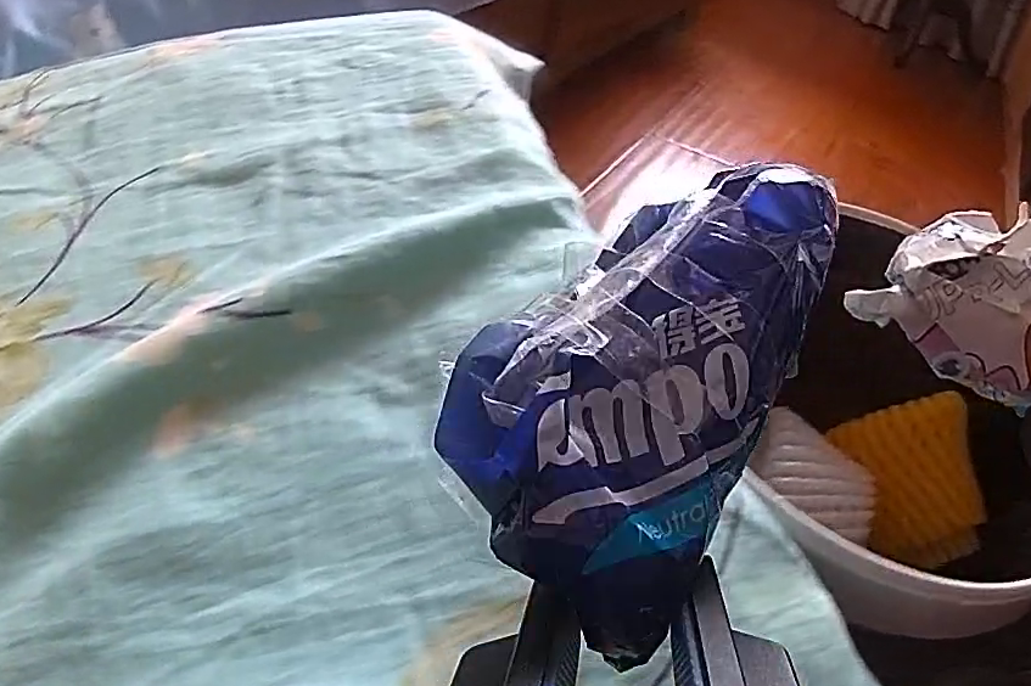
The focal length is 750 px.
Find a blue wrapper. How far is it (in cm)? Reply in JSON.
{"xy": [601, 417], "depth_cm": 10.4}
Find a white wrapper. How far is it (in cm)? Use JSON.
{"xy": [1007, 313], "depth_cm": 15.1}
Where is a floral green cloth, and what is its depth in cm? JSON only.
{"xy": [60, 477], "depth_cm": 15.2}
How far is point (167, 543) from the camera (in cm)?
15.0
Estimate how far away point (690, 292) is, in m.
0.12
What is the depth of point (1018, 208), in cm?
115.1
